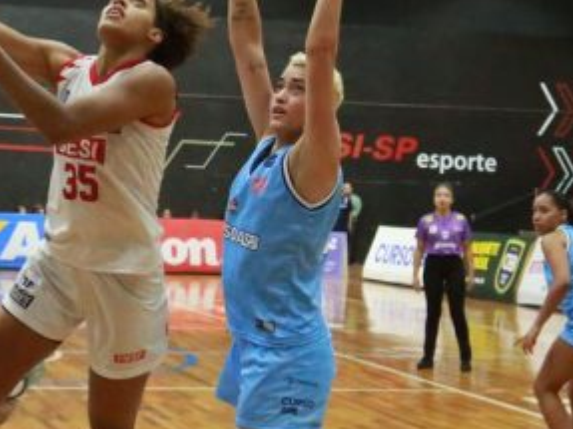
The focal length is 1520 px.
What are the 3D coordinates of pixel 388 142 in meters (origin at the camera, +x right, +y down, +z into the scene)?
(2.00, -1.42, 30.06)

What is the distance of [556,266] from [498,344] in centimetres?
782

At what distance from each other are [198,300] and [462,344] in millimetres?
6891

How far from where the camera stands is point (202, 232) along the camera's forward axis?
25.3m

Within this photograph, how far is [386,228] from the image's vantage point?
1013 inches

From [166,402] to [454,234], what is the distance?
4176mm

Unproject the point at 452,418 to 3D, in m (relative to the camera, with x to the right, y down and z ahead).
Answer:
(1.18, 1.45, 10.96)

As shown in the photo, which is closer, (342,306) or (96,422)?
(96,422)

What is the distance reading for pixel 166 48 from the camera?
15.4ft

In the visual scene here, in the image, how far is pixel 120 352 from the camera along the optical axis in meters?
4.68

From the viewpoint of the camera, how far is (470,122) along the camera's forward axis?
30525 mm

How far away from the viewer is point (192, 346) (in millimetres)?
14847

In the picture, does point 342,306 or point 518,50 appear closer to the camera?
point 342,306

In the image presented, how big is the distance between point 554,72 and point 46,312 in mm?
27089

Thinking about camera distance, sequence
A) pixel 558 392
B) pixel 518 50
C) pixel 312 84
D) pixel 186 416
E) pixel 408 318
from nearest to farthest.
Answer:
pixel 312 84 → pixel 558 392 → pixel 186 416 → pixel 408 318 → pixel 518 50

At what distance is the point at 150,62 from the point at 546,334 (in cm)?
1365

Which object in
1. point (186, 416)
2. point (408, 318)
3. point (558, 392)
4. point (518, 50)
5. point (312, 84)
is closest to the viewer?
point (312, 84)

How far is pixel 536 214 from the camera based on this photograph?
873cm

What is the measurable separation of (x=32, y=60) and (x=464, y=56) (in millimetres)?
25975

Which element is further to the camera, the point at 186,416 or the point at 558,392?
the point at 186,416

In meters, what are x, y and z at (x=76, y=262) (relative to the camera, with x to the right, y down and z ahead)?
(-0.64, 0.15, 4.64)

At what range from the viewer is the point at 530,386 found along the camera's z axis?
13000mm

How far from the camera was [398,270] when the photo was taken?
25.1m
